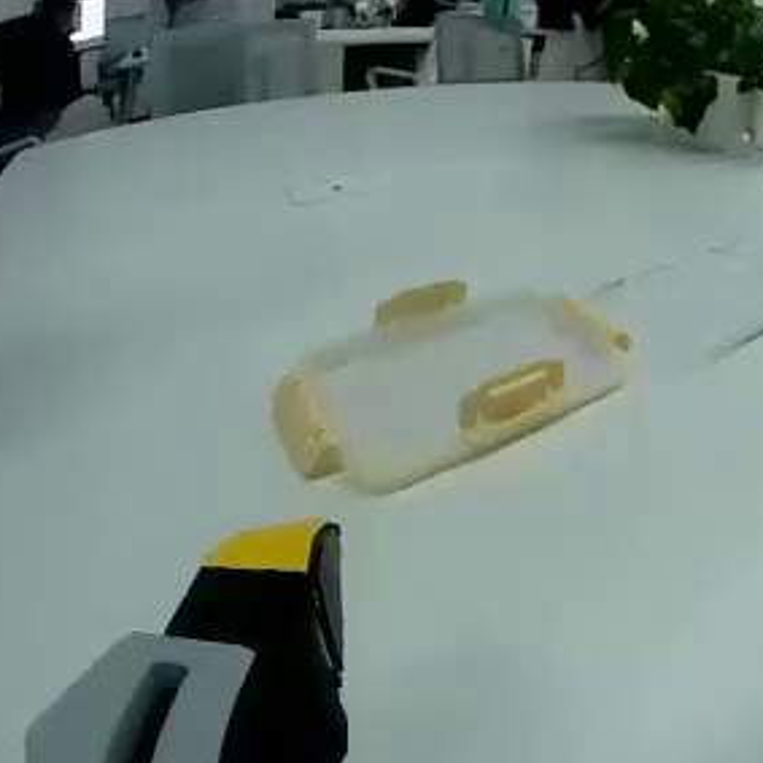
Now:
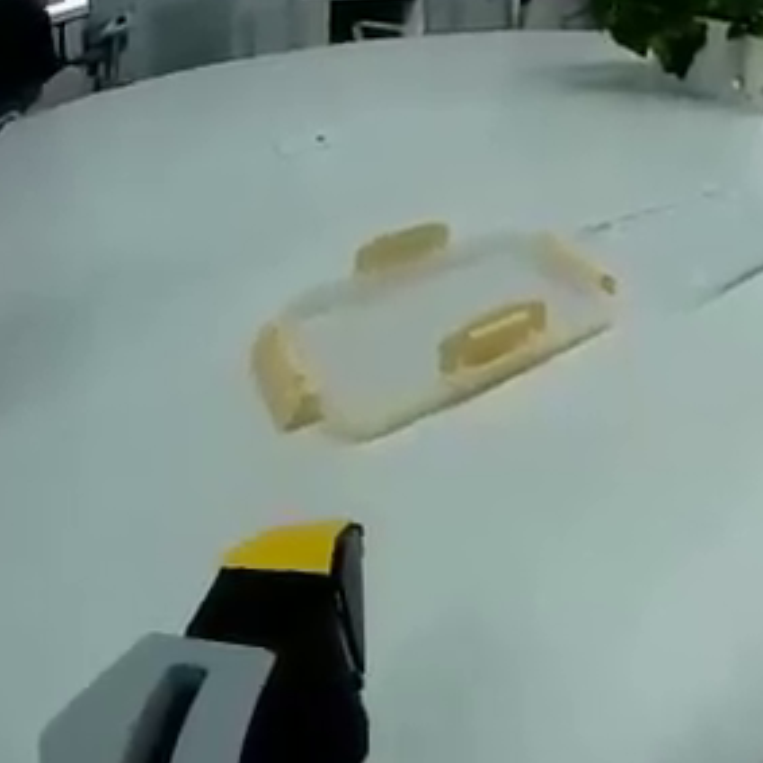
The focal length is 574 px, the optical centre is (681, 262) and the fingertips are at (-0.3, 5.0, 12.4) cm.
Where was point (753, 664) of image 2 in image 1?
out of view
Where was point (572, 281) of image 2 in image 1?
[588, 339]
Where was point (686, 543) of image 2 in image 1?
[700, 594]
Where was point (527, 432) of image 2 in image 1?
[545, 488]
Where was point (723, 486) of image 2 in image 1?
[737, 540]
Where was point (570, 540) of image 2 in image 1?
[587, 592]
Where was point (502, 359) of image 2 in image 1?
[521, 417]
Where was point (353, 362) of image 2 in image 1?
[374, 415]
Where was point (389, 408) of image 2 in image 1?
[410, 461]
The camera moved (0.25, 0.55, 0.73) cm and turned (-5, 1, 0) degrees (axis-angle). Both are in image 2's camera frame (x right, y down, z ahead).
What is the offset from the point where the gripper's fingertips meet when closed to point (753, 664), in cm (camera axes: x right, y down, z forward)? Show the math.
Same point in image 1: out of view, so can't triangulate
Depth by eye: about 16.0 cm
Right of the camera: about 2.5 cm
Down from the camera: about 13.8 cm
From the fingertips = (right, down, depth) - fingertips = (2.5, 13.8, 16.0) - (-0.3, 5.0, 12.4) = (2.8, 8.8, 3.6) cm
Between the fingers? no
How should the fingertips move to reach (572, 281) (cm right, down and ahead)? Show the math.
Same point in image 1: (588, 339)
Lens distortion: small
Without the rotation = (588, 339) rotated by (5, -1, 0) degrees = (578, 289)
Shift in y = 289 - 281 = 8 px, too small to triangulate
Depth by eye: about 34.7 cm
Right of the camera = (x - centre x) * depth / focal length = (572 - 681) * 34.7 / 574 = -6.6 cm
Down from the camera = (y - centre y) * depth / focal length = (281 - 262) * 34.7 / 574 = 1.1 cm
From the fingertips = (right, down, depth) - fingertips = (-6.6, 1.1, 34.7) - (-0.3, 5.0, 12.4) = (-6.3, -3.9, 22.3) cm
Between the fingers? no
